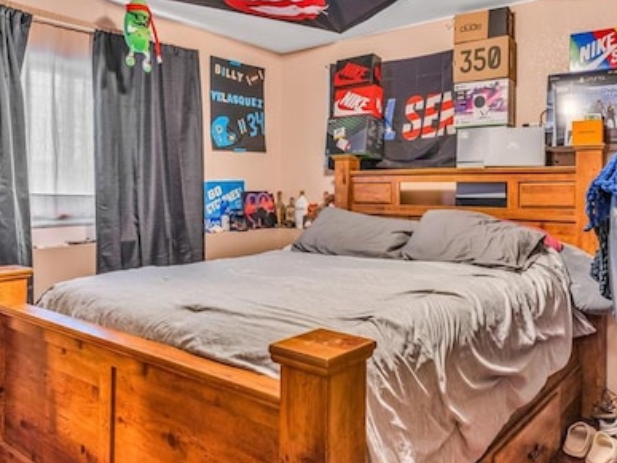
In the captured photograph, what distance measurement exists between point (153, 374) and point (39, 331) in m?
0.63

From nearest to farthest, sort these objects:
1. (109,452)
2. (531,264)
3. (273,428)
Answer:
1. (273,428)
2. (109,452)
3. (531,264)

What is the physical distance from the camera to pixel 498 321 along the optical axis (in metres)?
1.78

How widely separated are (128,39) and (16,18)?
532 millimetres

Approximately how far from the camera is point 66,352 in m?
1.73

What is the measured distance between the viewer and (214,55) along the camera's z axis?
3742mm

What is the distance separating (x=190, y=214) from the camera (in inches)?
139

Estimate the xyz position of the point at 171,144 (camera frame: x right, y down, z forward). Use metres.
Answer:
(-0.89, -0.58, 3.46)

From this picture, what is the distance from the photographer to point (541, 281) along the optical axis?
2.15m

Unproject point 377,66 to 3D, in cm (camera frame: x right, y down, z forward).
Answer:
(50, -120, 358)

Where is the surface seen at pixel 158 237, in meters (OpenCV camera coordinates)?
(-0.94, 0.03, 3.41)

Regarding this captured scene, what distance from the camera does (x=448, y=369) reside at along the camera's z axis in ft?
4.87

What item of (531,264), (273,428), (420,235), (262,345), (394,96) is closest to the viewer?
(273,428)

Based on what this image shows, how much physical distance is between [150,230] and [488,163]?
2155 mm

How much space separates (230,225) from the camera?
3.89 metres

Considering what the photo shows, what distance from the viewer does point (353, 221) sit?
10.4ft

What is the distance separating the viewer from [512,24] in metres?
2.93

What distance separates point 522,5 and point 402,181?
1.35 meters

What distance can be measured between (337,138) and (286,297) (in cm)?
212

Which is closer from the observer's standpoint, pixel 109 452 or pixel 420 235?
pixel 109 452

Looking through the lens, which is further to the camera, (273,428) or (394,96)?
(394,96)

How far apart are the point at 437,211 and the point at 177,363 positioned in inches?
76.8

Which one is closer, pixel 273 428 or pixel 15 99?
pixel 273 428
